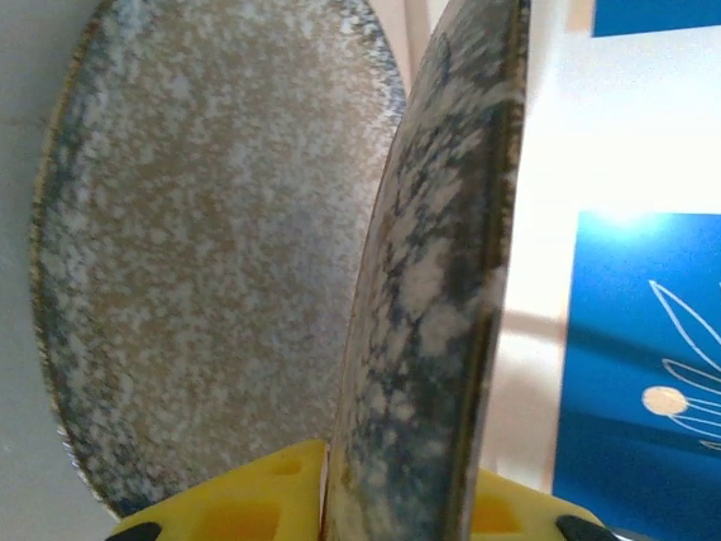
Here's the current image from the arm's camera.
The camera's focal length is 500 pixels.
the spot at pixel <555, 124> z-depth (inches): 14.5
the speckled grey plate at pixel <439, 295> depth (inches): 1.9
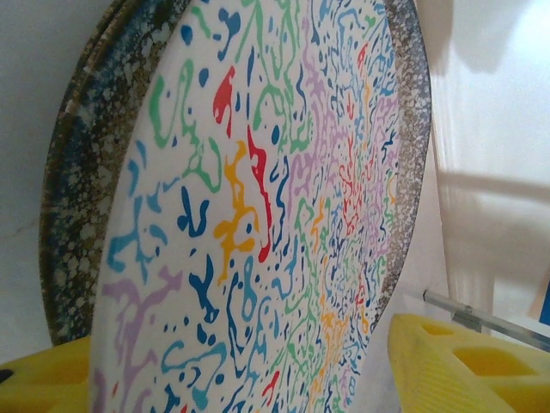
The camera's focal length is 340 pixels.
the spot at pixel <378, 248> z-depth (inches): 9.9
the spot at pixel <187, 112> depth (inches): 2.7
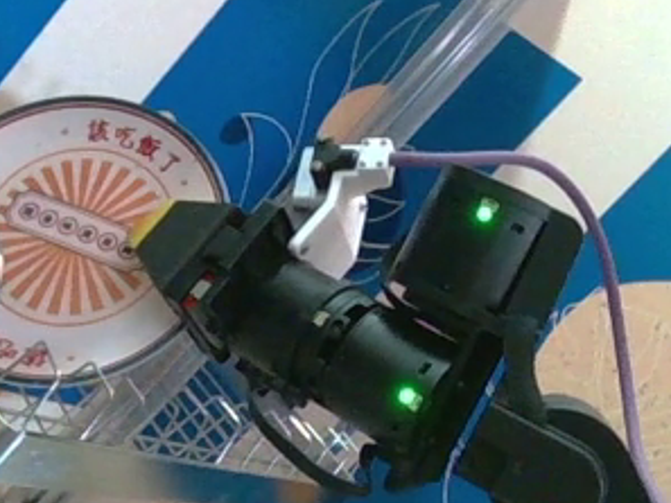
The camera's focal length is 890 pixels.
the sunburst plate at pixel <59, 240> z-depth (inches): 18.9
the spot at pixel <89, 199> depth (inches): 19.4
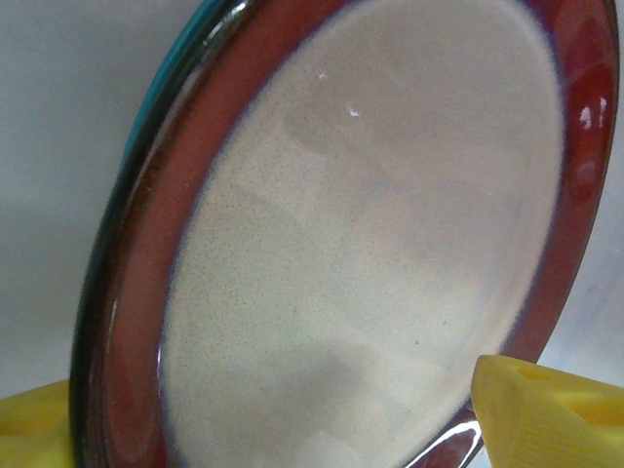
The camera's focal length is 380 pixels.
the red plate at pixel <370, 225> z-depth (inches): 5.3
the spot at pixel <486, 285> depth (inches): 7.5
